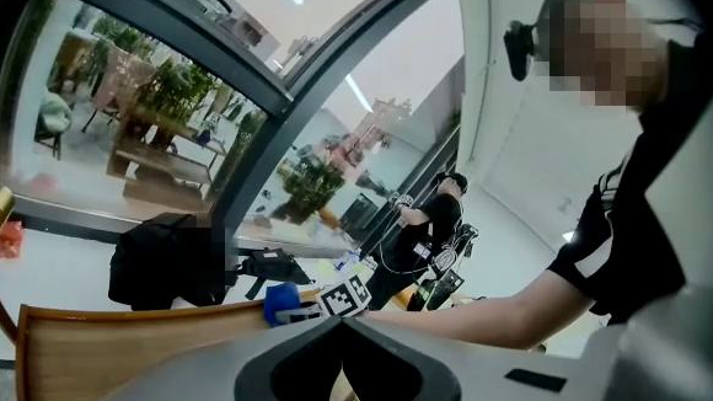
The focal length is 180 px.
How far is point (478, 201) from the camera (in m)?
2.85
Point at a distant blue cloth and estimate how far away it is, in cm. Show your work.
Pixel: (279, 301)
Edge pixels: (264, 308), (299, 299)
Apparent size = sqrt((299 - 264)^2 + (308 - 299)^2) = 36 px
Physical size: about 7.8 cm
Distance = focal length * physical size / apparent size = 180 * 7.8 / 36 = 39.0 cm
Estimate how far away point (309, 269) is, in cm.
118.2
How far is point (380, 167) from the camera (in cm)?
137.5
